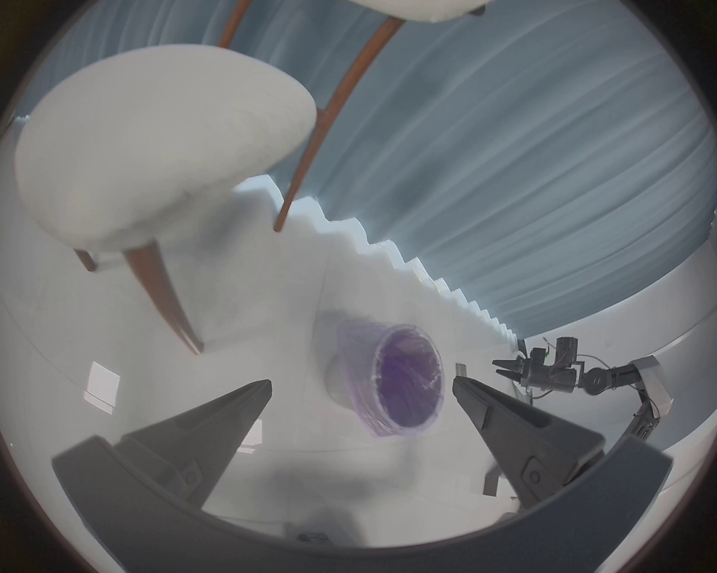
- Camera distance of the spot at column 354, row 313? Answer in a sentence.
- The z-distance from the camera to the spot at column 354, row 313 is 25.9 in.
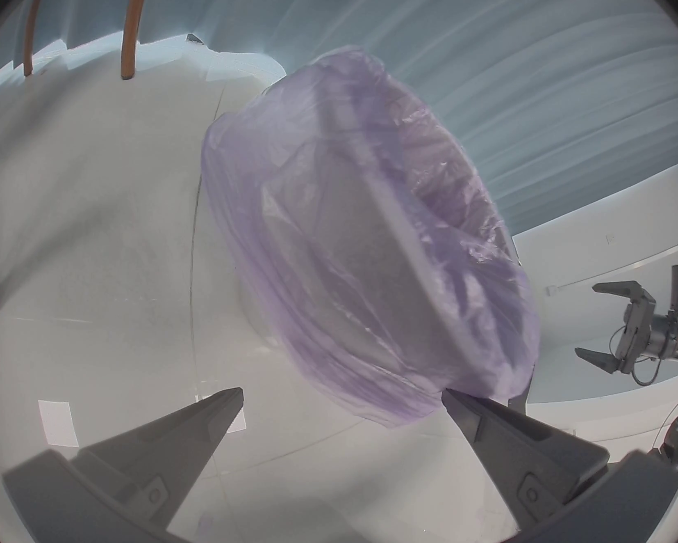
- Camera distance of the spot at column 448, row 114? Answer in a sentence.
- The z-distance from the camera to the spot at column 448, row 114 is 23.3 in.
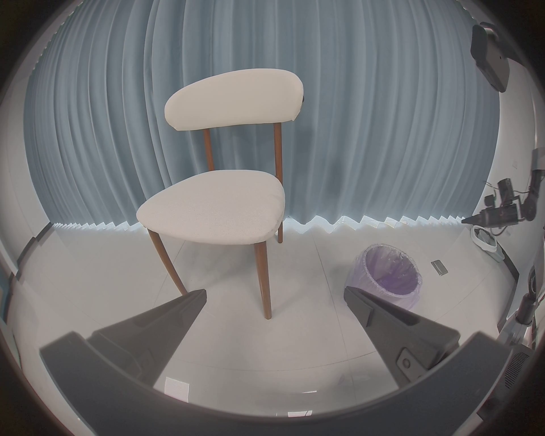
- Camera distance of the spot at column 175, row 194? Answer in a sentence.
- The z-distance from the camera to the spot at column 175, row 194 is 14.8 in.
